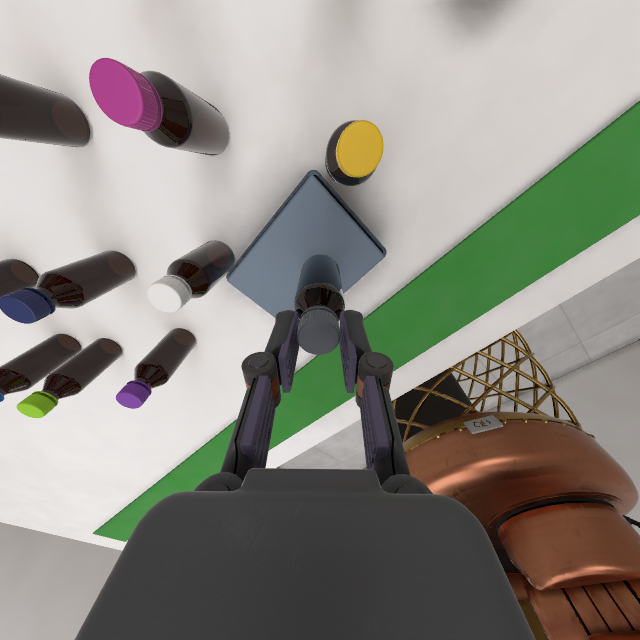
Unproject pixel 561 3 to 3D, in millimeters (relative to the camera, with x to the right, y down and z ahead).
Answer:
(151, -198, 145)

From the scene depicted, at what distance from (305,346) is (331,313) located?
22 mm

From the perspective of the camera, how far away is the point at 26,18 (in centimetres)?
15.1

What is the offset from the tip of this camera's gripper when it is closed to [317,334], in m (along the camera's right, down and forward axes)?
(-0.001, -0.005, -0.021)

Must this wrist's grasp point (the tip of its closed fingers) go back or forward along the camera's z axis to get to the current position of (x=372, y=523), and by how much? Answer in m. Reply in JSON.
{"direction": "back", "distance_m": 0.092}

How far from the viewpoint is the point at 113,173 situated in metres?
0.20

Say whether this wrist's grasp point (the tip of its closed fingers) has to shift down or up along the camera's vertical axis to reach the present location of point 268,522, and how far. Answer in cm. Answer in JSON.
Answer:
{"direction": "down", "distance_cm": 2.6}

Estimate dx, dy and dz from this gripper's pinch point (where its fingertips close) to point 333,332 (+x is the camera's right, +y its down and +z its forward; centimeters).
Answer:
(0.7, -0.6, -2.2)

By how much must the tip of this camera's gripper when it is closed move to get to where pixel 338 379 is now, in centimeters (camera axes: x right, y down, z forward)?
(2.6, 6.8, 17.7)

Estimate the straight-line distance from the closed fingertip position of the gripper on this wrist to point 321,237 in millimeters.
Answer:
92

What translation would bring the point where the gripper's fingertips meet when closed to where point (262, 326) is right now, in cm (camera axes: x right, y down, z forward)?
(-6.8, -0.4, 14.0)

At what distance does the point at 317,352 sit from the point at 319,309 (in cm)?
2.3

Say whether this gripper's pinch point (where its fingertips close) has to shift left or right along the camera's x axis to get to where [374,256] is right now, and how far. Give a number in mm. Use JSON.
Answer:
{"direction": "right", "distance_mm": 46}

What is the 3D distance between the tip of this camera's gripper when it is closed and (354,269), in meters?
0.09

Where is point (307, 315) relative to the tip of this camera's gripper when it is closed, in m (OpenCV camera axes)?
(-0.006, -0.014, -0.018)

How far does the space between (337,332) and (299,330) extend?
0.02 metres

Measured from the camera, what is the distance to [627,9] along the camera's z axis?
0.15 metres

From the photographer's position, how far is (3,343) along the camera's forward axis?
294mm

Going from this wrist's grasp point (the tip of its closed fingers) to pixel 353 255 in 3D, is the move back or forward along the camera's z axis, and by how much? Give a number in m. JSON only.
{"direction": "forward", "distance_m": 0.056}

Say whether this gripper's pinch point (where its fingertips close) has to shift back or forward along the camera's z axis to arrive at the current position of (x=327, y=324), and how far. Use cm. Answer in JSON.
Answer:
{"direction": "back", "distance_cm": 2.4}
